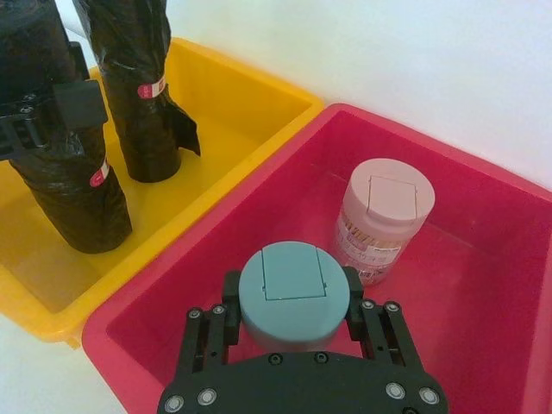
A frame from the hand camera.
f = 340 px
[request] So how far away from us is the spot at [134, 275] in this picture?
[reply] The depth is 6.3 in.
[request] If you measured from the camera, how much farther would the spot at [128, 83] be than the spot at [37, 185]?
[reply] 1.2 in farther.
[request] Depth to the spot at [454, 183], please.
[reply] 9.8 in from the camera.
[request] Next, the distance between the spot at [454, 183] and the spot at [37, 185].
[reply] About 10.7 in apart.
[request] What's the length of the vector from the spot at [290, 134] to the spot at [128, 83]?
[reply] The distance is about 4.5 in.
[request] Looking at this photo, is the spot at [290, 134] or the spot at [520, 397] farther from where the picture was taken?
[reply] It's the spot at [290, 134].
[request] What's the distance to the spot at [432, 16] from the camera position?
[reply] Roughly 8.4 in from the viewpoint.
